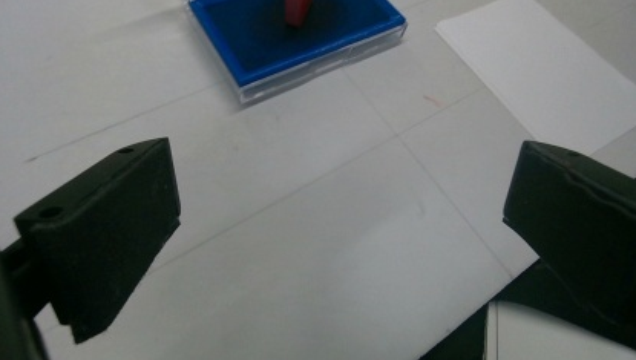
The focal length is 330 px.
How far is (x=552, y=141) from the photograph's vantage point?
8.89 inches

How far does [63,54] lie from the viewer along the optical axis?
0.218 metres

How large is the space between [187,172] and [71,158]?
0.066 metres

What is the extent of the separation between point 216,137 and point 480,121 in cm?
17.5

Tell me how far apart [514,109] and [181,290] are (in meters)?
0.242

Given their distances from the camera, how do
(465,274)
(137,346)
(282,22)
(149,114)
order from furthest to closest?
(282,22)
(149,114)
(465,274)
(137,346)

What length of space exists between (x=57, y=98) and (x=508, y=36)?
0.326m

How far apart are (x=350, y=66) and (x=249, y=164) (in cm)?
10.4

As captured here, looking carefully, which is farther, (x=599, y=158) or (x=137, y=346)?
(x=599, y=158)

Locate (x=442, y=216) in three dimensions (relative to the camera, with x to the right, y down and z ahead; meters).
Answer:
(0.073, 0.022, 0.195)

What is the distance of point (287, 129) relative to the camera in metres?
0.210

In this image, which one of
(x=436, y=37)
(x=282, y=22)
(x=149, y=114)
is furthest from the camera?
(x=436, y=37)

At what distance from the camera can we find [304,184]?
7.66 inches

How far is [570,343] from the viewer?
17.1 cm

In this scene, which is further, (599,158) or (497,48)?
(497,48)

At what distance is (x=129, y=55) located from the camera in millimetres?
223

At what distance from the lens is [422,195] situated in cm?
19.9

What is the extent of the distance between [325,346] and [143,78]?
19.6 cm

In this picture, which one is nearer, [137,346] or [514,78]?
[137,346]

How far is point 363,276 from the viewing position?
17.6cm

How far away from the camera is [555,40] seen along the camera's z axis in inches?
10.60

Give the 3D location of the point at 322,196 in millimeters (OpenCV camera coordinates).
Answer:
(3, 10, 192)

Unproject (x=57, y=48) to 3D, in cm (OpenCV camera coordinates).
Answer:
(-17.3, -8.7, 21.9)
